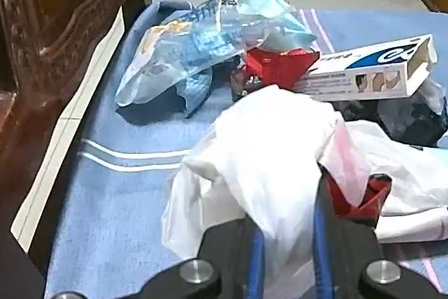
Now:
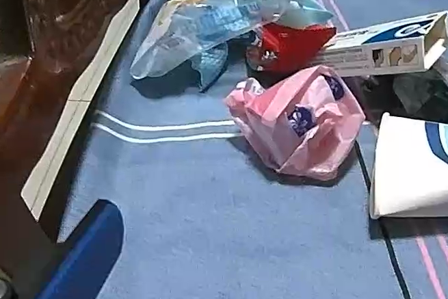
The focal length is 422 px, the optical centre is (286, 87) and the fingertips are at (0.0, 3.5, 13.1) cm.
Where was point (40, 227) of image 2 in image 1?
[30, 260]
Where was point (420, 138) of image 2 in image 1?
[405, 163]
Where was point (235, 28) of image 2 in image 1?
[219, 53]
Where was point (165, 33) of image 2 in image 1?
[149, 60]
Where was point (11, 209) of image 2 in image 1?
[1, 244]
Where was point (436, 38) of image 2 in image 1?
[419, 62]
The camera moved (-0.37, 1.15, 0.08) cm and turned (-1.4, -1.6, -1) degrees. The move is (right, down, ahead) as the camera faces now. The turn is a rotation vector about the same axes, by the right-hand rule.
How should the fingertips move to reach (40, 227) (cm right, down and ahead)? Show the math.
Match in image 1: (30, 260)
Lens distortion: too large to triangulate
Estimated depth ≈ 18.4 cm
Right of the camera ≈ -12.8 cm
Down from the camera ≈ 7.3 cm
Offset = (right, down, depth) - fingertips = (-12.8, 7.3, 18.4) - (0.0, 3.5, 13.1) = (-12.8, 3.8, 5.3) cm
Between the fingers? no
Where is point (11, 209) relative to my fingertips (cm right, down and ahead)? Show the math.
Match in image 1: (1, 244)
Lens distortion: too large to triangulate
Estimated depth ≈ 15.9 cm
Right of the camera ≈ -12.7 cm
Down from the camera ≈ 5.6 cm
Offset = (right, down, depth) - fingertips = (-12.7, 5.6, 15.9) - (0.0, 3.5, 13.1) = (-12.7, 2.1, 2.8) cm
Between the fingers? no
